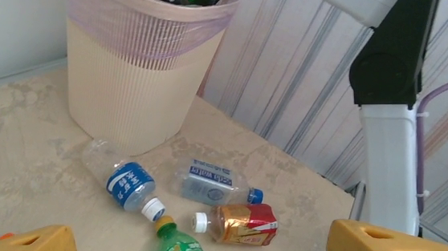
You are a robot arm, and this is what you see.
Measured left/right from the fingertips, the pink bin at <135, 83> sits 9.5 cm left.
Along where the gripper points, the separation between its tips and the pink bin at <135, 83> is 37.9 cm.
